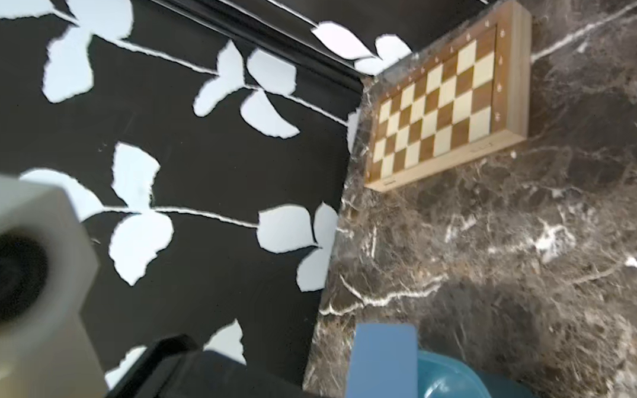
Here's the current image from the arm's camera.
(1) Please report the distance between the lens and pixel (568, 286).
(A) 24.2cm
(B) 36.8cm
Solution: A
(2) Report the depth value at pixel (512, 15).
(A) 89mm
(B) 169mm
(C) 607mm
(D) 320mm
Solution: D
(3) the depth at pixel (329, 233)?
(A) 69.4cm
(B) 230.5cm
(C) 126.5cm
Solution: A
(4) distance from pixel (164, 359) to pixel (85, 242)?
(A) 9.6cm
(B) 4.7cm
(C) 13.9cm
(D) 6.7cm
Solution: D
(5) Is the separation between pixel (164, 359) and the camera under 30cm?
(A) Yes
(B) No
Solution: A
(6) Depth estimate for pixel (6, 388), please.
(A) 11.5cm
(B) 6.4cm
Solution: A
